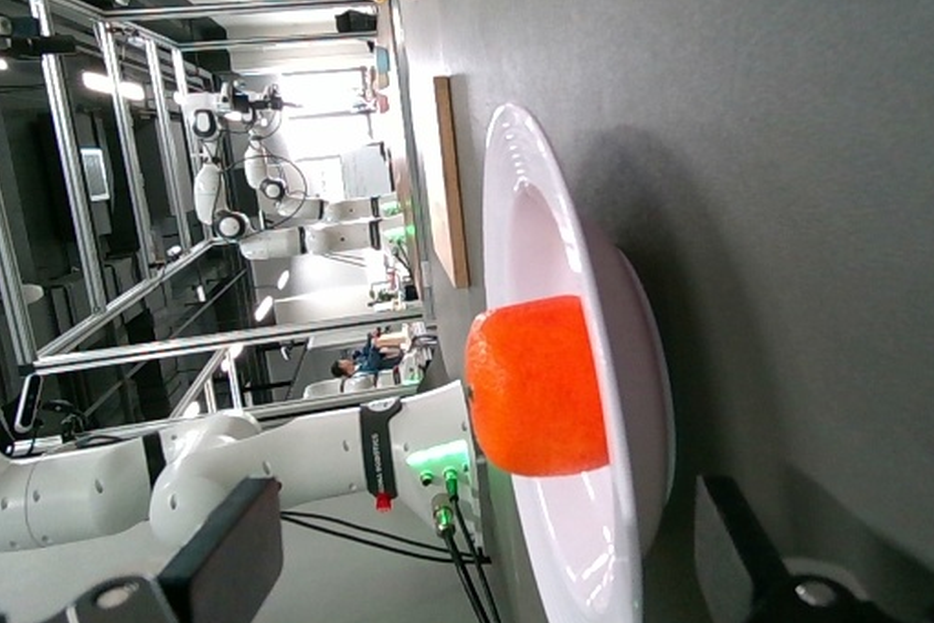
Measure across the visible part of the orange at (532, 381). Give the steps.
Actual size ~ 6.1 cm
Edge pixels: (516, 303), (551, 475)
Apparent size = sqrt((551 - 516)**2 + (475 - 303)**2) = 176 px
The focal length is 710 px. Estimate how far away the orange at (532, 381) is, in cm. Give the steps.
Depth = focal length * actual size / apparent size = 710 * 6.1 / 176 = 24.6 cm
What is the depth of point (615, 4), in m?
0.240
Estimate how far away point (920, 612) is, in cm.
12.2
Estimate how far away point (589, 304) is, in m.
0.172
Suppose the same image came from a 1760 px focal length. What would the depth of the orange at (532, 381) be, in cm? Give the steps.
Depth = focal length * actual size / apparent size = 1760 * 6.1 / 176 = 61.0 cm
